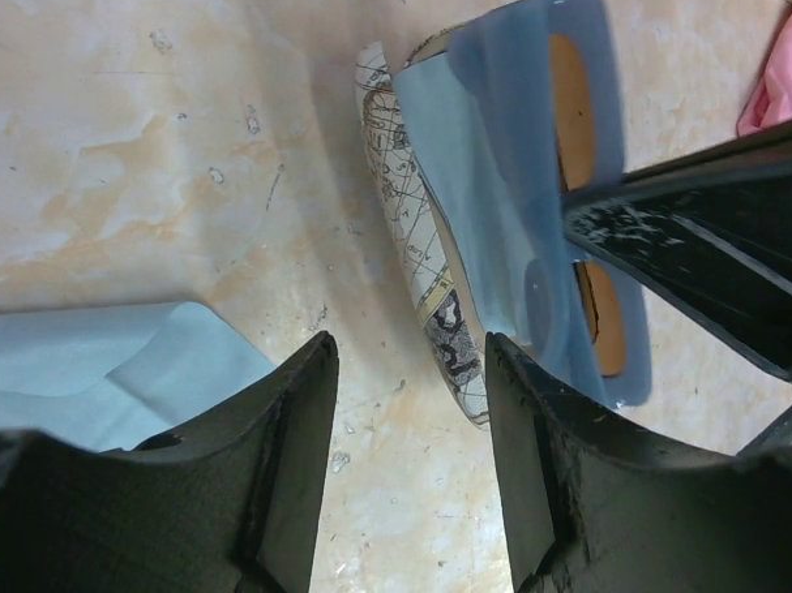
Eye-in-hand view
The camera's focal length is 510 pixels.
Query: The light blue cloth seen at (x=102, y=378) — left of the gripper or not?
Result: yes
